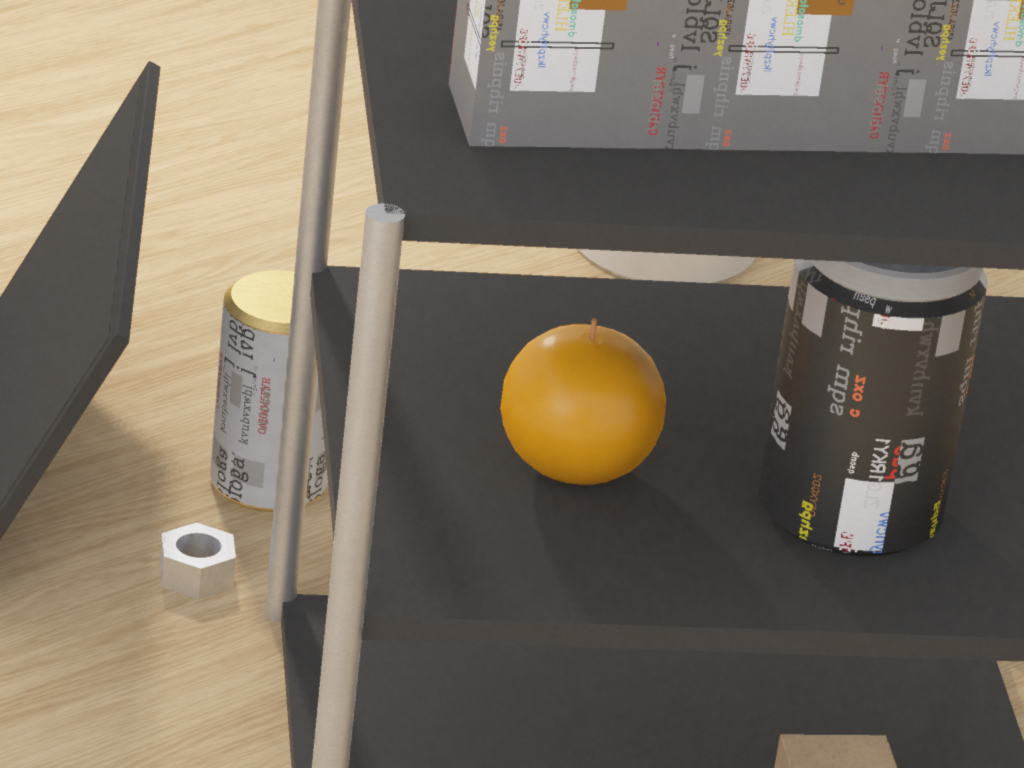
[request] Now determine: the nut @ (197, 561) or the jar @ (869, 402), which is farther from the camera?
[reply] The nut.
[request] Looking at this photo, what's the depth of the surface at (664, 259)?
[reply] 2.45 m.
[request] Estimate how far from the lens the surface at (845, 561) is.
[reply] 1.81 m.
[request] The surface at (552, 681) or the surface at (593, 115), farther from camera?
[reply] The surface at (552, 681).
